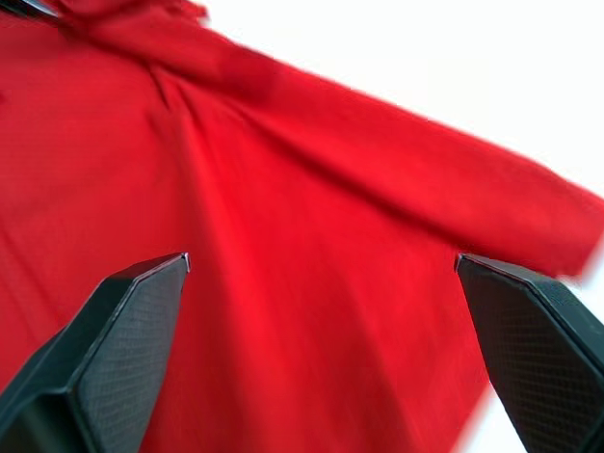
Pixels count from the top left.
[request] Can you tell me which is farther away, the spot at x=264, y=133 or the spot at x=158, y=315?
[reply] The spot at x=264, y=133.
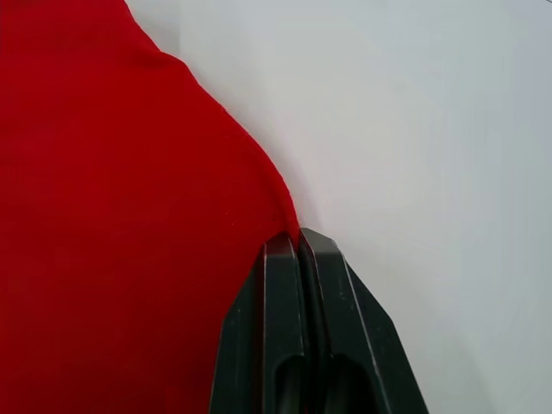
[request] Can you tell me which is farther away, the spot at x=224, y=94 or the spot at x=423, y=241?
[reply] The spot at x=224, y=94.
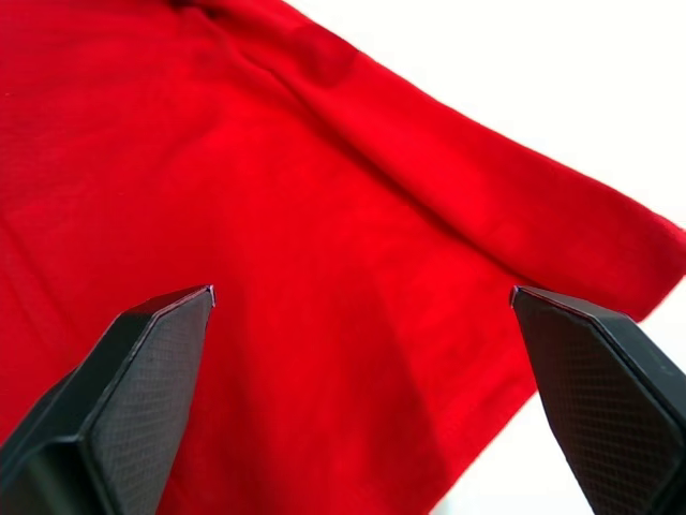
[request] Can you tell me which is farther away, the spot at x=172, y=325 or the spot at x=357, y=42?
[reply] The spot at x=357, y=42.
